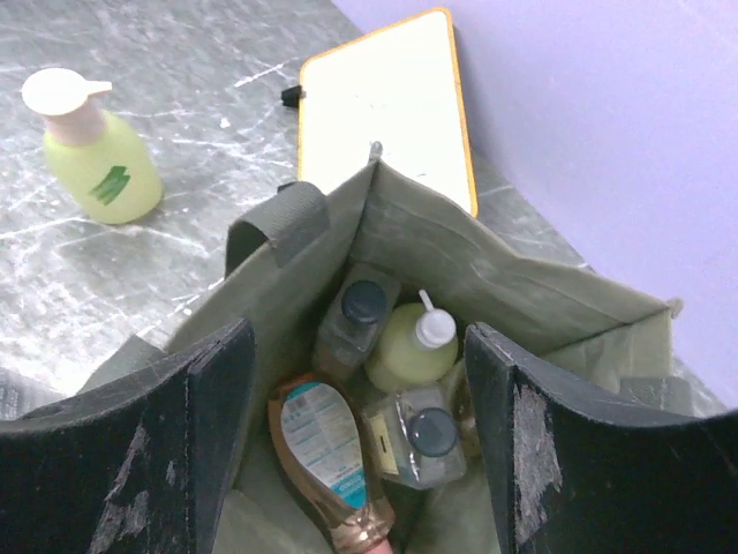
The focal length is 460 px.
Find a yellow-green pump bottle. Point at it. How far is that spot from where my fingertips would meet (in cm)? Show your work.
Where the fingertips would meet: at (368, 325), depth ≈ 14.9 cm
Yellow-green pump bottle: at (98, 162), depth ≈ 42.4 cm
Ahead = object depth - fingertip depth = 42.4 - 14.9 = 27.5 cm
Right of the fingertips ≈ -26.1 cm
Down from the fingertips ≈ -12.2 cm
Straight-line distance = sqrt(ahead^2 + right^2 + down^2) = sqrt(27.5^2 + (-26.1)^2 + (-12.2)^2) = 39.8 cm
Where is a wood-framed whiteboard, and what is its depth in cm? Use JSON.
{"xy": [385, 99], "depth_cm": 54.3}
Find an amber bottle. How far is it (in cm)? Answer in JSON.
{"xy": [329, 456], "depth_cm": 42.8}
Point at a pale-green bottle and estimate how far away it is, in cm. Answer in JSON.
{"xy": [406, 352], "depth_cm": 40.4}
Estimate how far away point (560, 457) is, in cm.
7.2
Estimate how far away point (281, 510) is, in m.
0.45
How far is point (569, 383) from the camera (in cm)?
9.0
